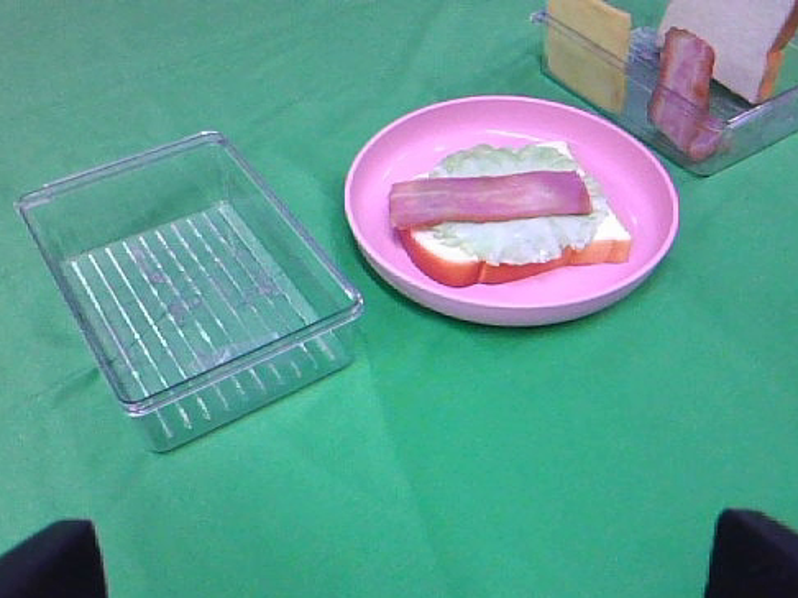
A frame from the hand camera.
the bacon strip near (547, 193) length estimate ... 0.125 m.
